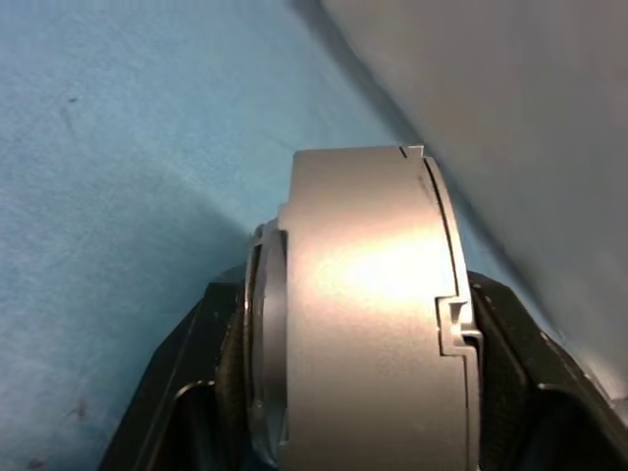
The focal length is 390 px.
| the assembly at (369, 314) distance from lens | 0.07 m |
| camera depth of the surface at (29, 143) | 0.11 m |
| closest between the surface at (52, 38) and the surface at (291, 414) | the surface at (291, 414) |
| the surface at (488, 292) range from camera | 0.08 m |
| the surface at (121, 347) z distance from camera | 0.10 m |
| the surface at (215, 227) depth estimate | 0.15 m |
